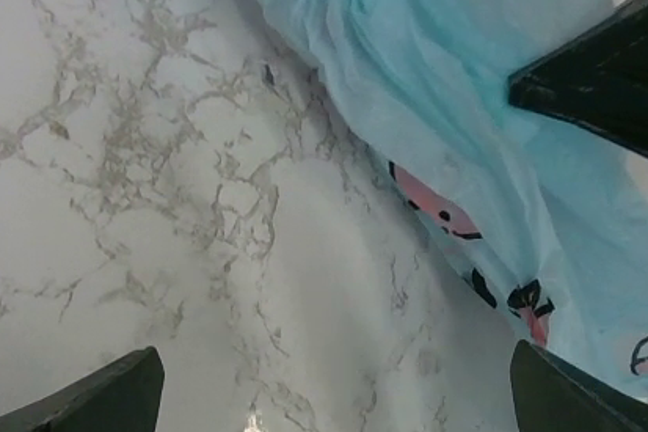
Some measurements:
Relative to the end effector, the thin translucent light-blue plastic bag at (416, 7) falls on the right.
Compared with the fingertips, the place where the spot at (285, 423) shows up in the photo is lower.
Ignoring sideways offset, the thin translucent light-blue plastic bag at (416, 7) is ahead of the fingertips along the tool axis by 167 mm.
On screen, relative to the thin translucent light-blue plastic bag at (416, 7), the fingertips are lower.
